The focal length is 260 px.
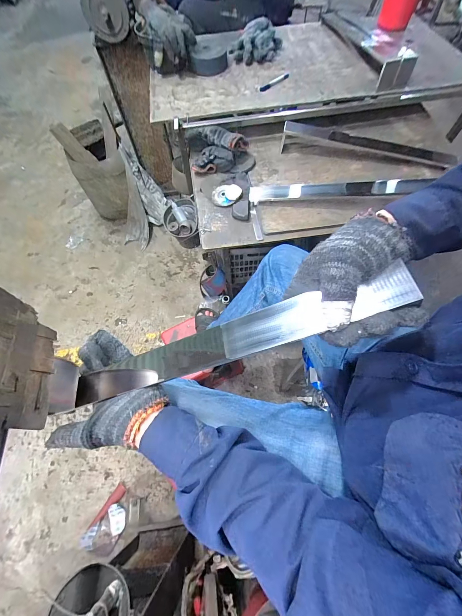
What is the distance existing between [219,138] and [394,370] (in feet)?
2.714

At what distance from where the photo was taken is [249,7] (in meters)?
1.121

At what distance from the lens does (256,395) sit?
115.0cm

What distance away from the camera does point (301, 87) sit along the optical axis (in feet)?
2.948

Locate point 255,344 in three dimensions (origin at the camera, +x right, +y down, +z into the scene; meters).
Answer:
(0.028, 0.043, 0.303)

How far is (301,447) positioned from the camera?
0.378 metres

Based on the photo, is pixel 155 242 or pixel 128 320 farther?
pixel 155 242

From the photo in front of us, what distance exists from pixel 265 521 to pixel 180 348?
0.212 m

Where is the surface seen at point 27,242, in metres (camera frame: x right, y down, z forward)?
(-1.200, -0.388, 1.519)

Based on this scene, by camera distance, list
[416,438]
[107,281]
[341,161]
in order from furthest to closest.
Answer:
[107,281]
[341,161]
[416,438]

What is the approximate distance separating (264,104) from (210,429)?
0.993m

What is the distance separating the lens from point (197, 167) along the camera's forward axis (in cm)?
83.2

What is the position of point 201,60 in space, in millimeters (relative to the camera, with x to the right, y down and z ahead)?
(-102, -857, 891)

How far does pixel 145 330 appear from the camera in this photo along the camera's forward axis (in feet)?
4.300

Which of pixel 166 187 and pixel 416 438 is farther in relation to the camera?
pixel 166 187

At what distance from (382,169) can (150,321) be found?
115.5 cm

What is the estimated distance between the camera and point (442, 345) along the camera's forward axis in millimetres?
257

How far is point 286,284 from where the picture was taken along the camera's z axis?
2.020 ft

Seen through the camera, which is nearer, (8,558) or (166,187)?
(8,558)

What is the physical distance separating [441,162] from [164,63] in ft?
3.202

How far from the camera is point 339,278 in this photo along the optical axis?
9.77 inches

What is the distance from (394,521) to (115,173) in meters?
1.623

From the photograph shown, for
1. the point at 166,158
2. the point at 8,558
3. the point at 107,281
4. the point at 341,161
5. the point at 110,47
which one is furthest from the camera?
the point at 166,158
